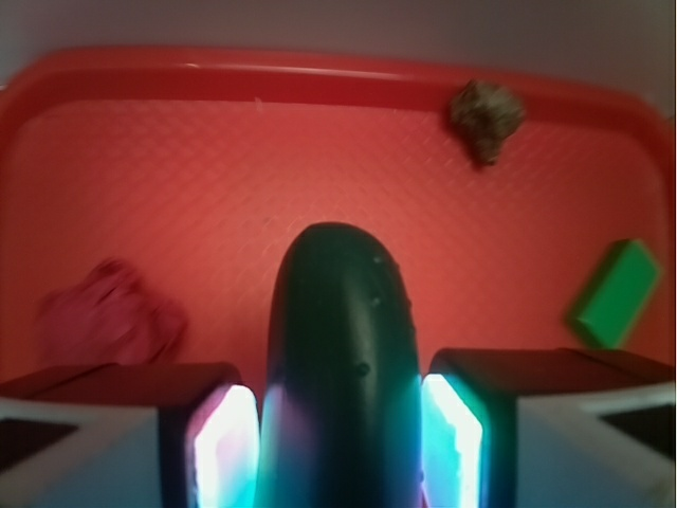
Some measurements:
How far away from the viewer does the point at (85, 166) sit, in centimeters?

16.1 centimeters

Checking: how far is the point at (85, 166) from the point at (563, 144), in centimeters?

25.8 centimeters

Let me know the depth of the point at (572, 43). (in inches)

6.5 inches

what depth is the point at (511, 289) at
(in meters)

0.180 meters

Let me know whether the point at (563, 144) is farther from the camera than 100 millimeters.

Yes

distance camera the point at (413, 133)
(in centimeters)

18.3 centimeters

